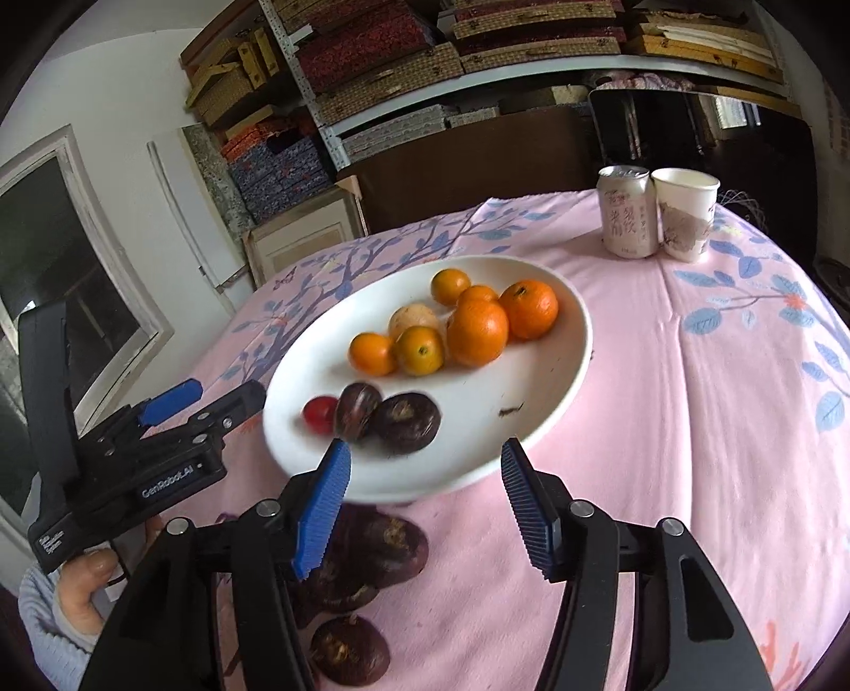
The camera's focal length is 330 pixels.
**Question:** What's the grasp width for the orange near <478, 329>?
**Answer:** About 41mm

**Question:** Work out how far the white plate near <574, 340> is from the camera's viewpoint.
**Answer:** About 195mm

